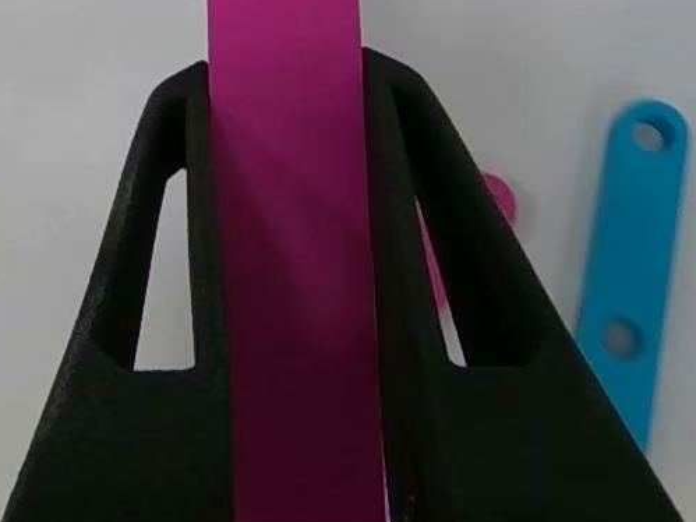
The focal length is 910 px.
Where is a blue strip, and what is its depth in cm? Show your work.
Position in the image: (649, 133)
Edge pixels: (587, 266), (670, 277)
Apparent span = √((670 − 587)² + (277 − 266)²) = 84 px
Real span ≈ 1.9 cm
Distance = focal length × real span / apparent span = 910 × 1.9 / 84 = 20.6 cm
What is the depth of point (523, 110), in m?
0.233
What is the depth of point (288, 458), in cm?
11.8
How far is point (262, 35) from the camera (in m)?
0.124
